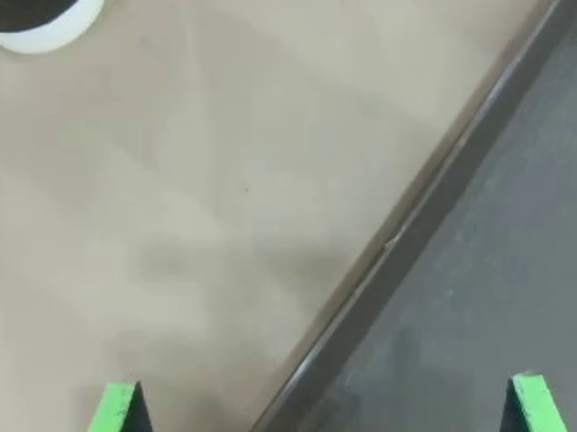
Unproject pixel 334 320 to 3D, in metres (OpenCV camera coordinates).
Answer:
(0.017, 0.040, 0.237)

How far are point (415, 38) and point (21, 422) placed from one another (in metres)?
0.237

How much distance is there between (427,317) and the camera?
0.251m

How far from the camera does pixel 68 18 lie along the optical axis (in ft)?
0.762

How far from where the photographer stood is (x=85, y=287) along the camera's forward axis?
24.2 centimetres

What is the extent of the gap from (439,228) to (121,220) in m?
0.131

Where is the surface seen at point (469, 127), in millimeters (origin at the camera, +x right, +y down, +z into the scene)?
(75, -37, 252)

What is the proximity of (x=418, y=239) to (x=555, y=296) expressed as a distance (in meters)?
0.069

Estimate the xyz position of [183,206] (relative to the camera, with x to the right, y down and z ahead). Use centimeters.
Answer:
(-4.2, -0.4, 25.0)

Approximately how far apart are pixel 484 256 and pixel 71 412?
183 mm

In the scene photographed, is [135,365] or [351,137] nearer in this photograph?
[135,365]

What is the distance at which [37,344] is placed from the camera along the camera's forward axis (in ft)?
0.776

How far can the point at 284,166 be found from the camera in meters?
0.256

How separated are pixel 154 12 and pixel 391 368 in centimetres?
18.1

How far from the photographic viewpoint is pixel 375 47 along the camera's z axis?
268 mm

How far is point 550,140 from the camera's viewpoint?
0.267 metres

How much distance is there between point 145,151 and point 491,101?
0.477 ft

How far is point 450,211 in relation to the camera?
0.258m

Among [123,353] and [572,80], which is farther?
[572,80]

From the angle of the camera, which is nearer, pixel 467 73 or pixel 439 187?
pixel 439 187

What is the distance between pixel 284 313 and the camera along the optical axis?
0.815 feet
